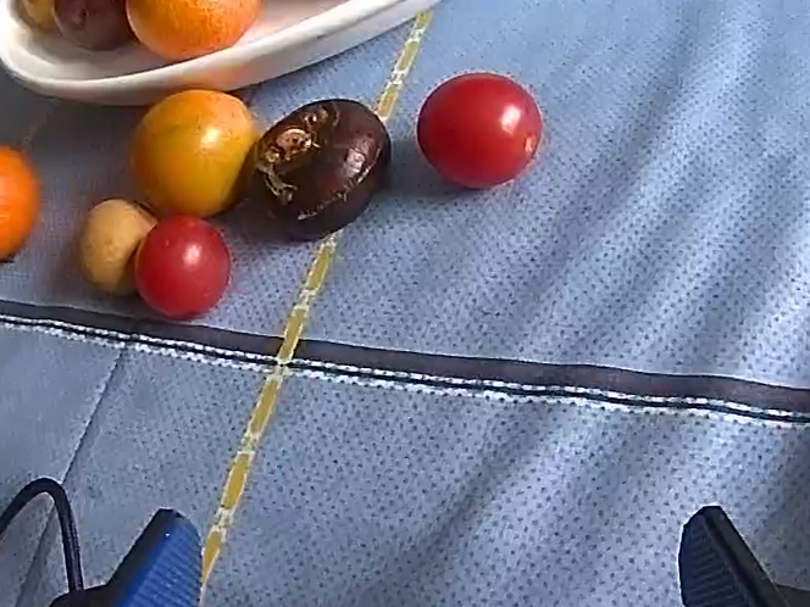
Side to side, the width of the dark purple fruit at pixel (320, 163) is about 4.1 centimeters.
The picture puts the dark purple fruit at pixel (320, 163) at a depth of 19.1 centimeters.
